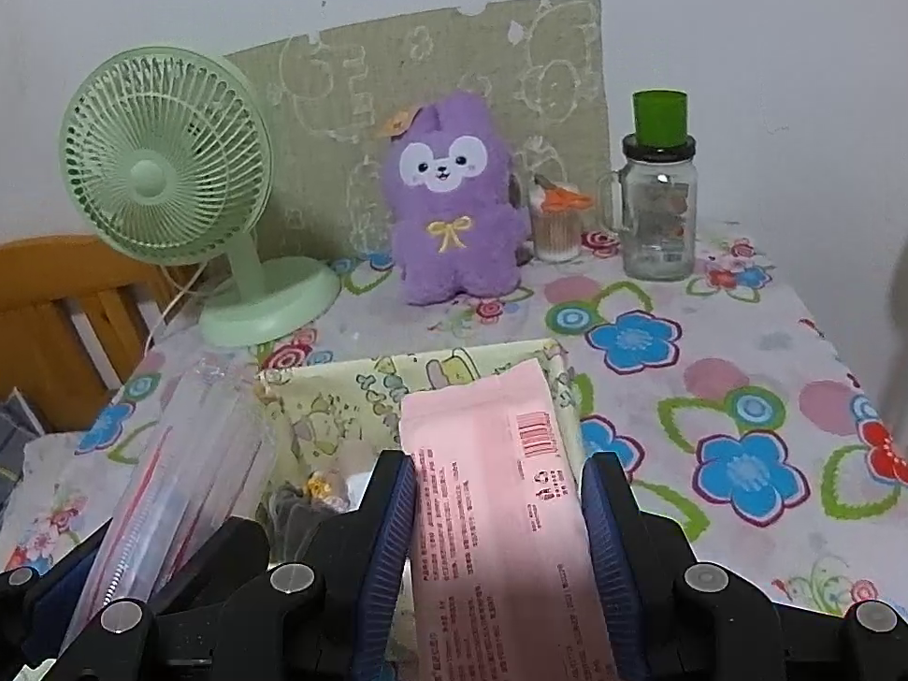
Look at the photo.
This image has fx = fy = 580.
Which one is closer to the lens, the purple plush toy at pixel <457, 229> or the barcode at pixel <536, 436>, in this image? The barcode
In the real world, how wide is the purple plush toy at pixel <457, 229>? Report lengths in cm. 12.2 cm
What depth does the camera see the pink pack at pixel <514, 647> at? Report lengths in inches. 3.8 in
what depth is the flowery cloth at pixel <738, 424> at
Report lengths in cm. 39.0 cm
